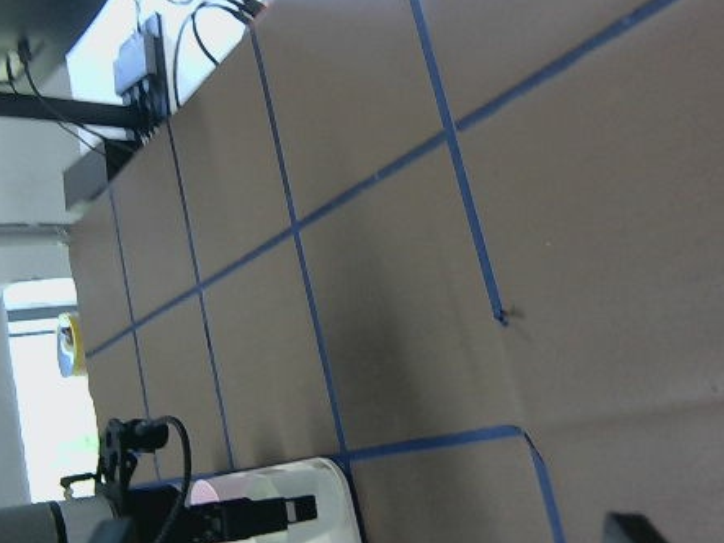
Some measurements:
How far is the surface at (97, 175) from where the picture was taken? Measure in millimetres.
About 1259 millimetres.
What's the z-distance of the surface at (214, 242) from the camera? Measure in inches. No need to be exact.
About 37 inches.
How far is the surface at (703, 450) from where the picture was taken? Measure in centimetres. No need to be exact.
About 48 centimetres.
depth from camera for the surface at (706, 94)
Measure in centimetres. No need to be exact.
About 46 centimetres.
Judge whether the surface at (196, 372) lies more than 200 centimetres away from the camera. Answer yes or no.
No.
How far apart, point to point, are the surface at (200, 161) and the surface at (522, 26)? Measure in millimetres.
About 512 millimetres.
